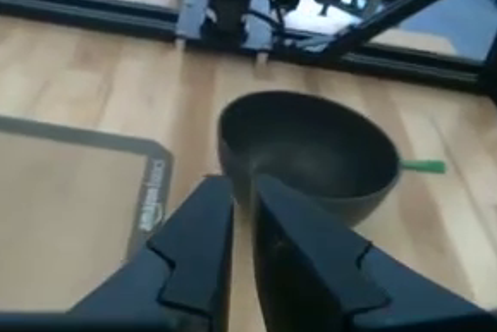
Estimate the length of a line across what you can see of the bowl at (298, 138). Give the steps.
Real size: about 14.7 cm
Edges: (219, 140), (400, 172)
Size in pixels = sqrt((400 - 219)^2 + (172 - 140)^2) = 184 px
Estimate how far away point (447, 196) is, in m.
0.54
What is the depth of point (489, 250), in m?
0.48
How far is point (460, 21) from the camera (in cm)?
322.2
